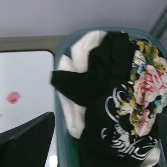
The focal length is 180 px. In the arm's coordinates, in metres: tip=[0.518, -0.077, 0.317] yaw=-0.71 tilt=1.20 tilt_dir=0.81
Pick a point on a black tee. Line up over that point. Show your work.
Black tee: pixel (99, 75)
Where the gripper would land: (92, 136)
Gap right in the picture ≈ 0.007 m
Gap up in the picture ≈ 0.114 m
Picture right, in the arm's axes = (cos(yaw), sin(yaw)) = (cos(-0.71), sin(-0.71)) = (0.758, -0.652)
Picture up, in the arm's axes = (-sin(yaw), cos(yaw)) = (0.652, 0.758)
Move = gap right × picture right + gap up × picture up = 0.007 × (0.758, -0.652) + 0.114 × (0.652, 0.758) = (0.080, 0.082) m
Goal = tip + move = (0.518, -0.077) + (0.080, 0.082) = (0.598, 0.005) m
Distance to move = √(0.080² + 0.082²) = 0.115 m
Already lined up (within 0.02 m)? 0.115 ≥ 0.02, so no
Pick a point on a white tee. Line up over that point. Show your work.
White tee: pixel (76, 116)
Where the gripper would land: (92, 136)
Gap right in the picture ≈ -0.034 m
Gap up in the picture ≈ 0.044 m
Picture right, in the arm's axes = (cos(yaw), sin(yaw)) = (cos(-0.71), sin(-0.71)) = (0.758, -0.652)
Picture up, in the arm's axes = (-sin(yaw), cos(yaw)) = (0.652, 0.758)
Move = gap right × picture right + gap up × picture up = -0.034 × (0.758, -0.652) + 0.044 × (0.652, 0.758) = (0.003, 0.056) m
Goal = tip + move = (0.518, -0.077) + (0.003, 0.056) = (0.521, -0.021) m
Distance to move = √(0.003² + 0.056²) = 0.056 m
Already lined up (within 0.02 m)? 0.056 ≥ 0.02, so no
